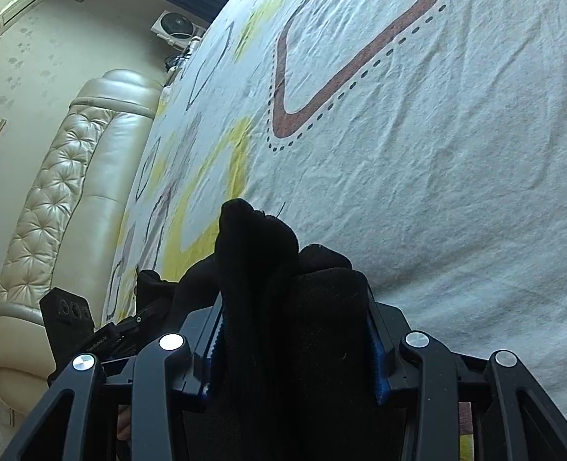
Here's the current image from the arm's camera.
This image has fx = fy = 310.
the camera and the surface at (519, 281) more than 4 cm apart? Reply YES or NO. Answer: YES
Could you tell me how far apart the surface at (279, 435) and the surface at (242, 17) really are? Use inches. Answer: 31.8 in
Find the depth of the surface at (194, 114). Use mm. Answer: 623 mm
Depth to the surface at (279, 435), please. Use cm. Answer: 7.0 cm
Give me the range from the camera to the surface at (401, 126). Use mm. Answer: 140 mm
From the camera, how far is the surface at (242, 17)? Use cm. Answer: 62.3 cm
